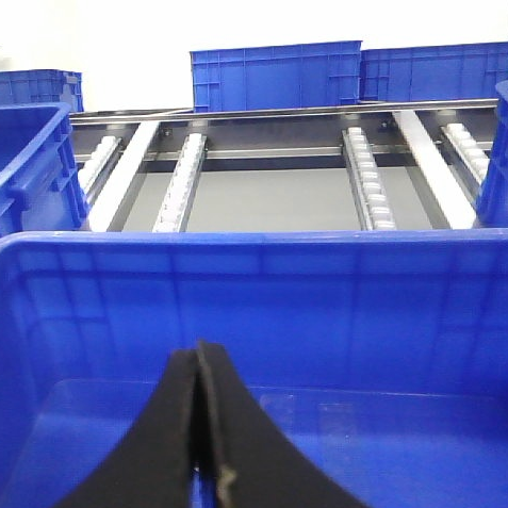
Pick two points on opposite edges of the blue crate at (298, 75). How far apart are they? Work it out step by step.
Physical size ≈ 37.9 cm
Edge pixels: (194, 83), (358, 72)
Size in the image = √((358 − 194)² + (83 − 72)²) = 164 px
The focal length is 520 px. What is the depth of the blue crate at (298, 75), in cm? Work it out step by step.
Distance = focal length × physical size / size in the image = 520 × 37.9 / 164 = 120.2 cm
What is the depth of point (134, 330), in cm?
43.8
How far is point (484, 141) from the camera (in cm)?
91.0
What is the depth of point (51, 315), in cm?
44.2
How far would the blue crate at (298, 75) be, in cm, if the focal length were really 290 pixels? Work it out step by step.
Distance = focal length × physical size / size in the image = 290 × 37.9 / 164 = 67.0 cm
